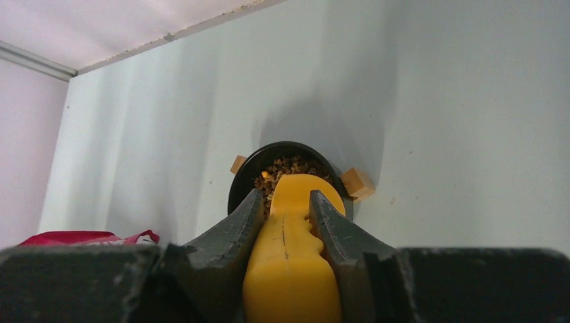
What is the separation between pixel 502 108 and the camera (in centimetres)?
24.2

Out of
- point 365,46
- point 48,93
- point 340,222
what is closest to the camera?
point 340,222

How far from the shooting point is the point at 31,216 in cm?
66.5

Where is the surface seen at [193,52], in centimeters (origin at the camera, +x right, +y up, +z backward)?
(-15.4, 18.0, -47.2)

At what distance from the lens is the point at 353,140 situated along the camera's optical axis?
304 mm

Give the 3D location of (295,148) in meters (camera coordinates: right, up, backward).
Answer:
(0.008, 0.013, -0.280)

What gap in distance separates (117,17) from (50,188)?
0.432m

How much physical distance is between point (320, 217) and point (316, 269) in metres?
0.033

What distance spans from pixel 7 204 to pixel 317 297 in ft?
2.774

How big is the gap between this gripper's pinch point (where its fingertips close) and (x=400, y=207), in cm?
16.1

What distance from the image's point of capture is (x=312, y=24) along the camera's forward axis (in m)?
0.360

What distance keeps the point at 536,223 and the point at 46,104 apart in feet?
3.045

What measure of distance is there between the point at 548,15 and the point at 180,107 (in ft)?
1.475

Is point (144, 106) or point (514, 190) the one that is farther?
point (144, 106)

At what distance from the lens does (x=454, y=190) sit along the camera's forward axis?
0.815 ft

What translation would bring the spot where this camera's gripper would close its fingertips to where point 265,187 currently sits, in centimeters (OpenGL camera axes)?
(-2.2, -0.9, -15.8)

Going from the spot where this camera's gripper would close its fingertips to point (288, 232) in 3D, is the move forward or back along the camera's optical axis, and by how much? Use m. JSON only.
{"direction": "back", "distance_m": 0.047}

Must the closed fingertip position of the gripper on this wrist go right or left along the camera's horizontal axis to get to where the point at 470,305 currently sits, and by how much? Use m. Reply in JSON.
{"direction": "right", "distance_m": 0.020}

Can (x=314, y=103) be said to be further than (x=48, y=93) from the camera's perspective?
No

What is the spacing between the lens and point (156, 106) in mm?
499

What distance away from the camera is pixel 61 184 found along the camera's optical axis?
62.9 centimetres

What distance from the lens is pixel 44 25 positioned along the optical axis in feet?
1.749

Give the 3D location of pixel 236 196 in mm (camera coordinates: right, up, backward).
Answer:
(-54, -37, -307)

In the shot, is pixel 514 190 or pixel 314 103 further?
pixel 314 103

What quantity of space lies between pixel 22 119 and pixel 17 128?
24 millimetres

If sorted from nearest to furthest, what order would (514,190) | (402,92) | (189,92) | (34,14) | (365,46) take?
1. (514,190)
2. (402,92)
3. (365,46)
4. (189,92)
5. (34,14)

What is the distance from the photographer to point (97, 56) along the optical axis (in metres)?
0.629
